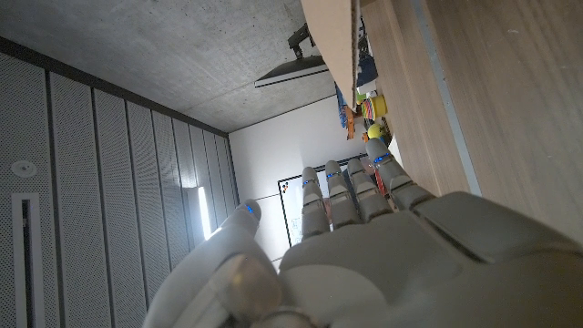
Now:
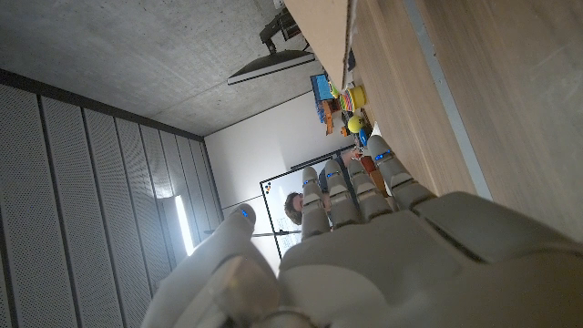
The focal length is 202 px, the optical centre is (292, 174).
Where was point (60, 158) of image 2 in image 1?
[105, 144]
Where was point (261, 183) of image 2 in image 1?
[279, 182]
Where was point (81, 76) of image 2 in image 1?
[127, 73]
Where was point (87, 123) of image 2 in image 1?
[129, 114]
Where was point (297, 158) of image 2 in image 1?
[316, 160]
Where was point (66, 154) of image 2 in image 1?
[110, 141]
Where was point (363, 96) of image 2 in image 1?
[385, 105]
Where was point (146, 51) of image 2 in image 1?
[183, 52]
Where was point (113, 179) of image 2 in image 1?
[146, 167]
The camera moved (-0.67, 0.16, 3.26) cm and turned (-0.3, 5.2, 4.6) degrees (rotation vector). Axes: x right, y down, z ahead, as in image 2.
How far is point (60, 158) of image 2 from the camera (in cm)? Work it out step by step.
In image 1: (105, 144)
Lens distortion: small
With the camera's turn undone = (105, 144) rotated by (0.3, -5.2, -4.6) degrees = (65, 157)
Shift in x = 65 - 60 = 5 px, too small to triangulate
Depth: about 114.9 cm
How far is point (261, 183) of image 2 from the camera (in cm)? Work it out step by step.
In image 1: (279, 182)
Lens distortion: small
With the camera's turn undone = (279, 182) rotated by (0.3, -5.2, -4.6) degrees = (261, 183)
Shift in x = 261 - 261 = 0 px, too small to triangulate
Depth: about 209.4 cm
